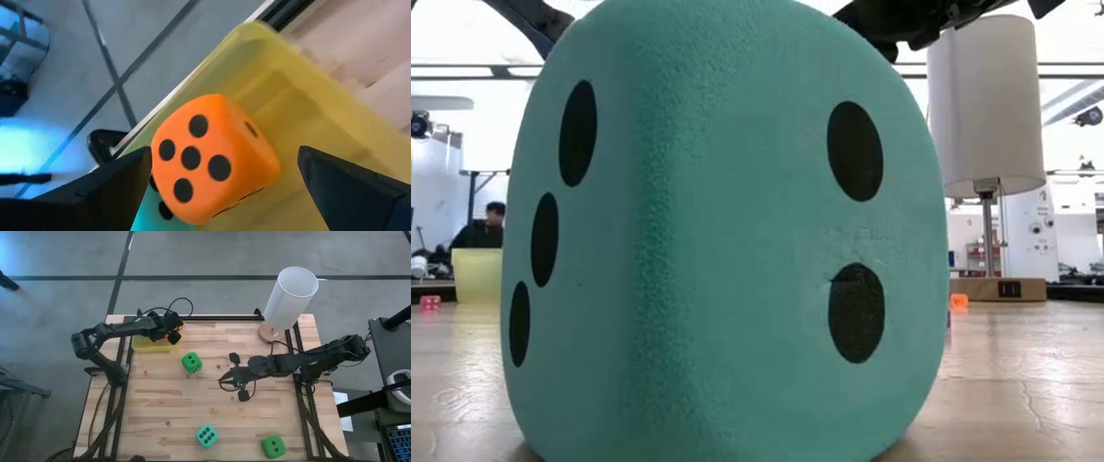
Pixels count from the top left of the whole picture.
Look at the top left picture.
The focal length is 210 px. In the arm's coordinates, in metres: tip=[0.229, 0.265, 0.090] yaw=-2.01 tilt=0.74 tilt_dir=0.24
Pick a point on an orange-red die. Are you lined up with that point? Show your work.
Orange-red die: at (205, 160)
Where the gripper would land if lowered vertically: (241, 154)
Error right in the picture ≈ -0.024 m
Error up in the picture ≈ -0.003 m
Picture right, in the arm's axes = (cos(yaw), sin(yaw)) = (cos(-2.01), sin(-2.01)) = (-0.425, -0.905)
Picture up, in the arm's axes = (-sin(yaw), cos(yaw)) = (0.905, -0.425)
Move = error right · picture right + error up · picture up = -0.024 · (-0.425, -0.905) + (-0.003) · (0.905, -0.425) = (0.007, 0.023) m
New position = tip + move = (0.229, 0.265) + (0.007, 0.023) = (0.236, 0.288) m
Length of the move = √(0.007² + 0.023²) = 0.024 m
Lined up (within 0.02 m)? 0.024 ≥ 0.02, so no
